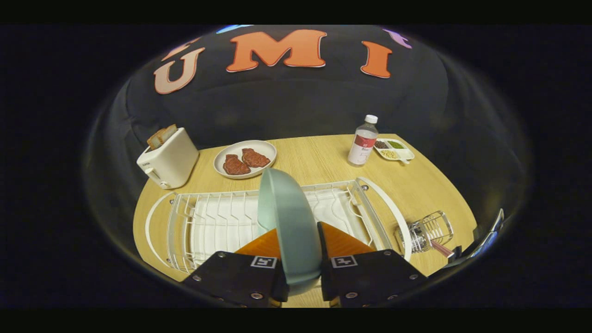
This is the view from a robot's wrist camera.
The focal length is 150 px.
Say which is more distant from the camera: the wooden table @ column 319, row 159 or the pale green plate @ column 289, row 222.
The wooden table is further away.

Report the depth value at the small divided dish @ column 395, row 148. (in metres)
Its depth is about 0.471 m.

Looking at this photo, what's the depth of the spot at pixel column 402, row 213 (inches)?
About 11.6 in from the camera.

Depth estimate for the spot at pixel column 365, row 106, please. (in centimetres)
It's 53.4 cm away.

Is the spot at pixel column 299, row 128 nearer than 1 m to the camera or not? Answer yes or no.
yes

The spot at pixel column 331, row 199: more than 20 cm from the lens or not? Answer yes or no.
yes

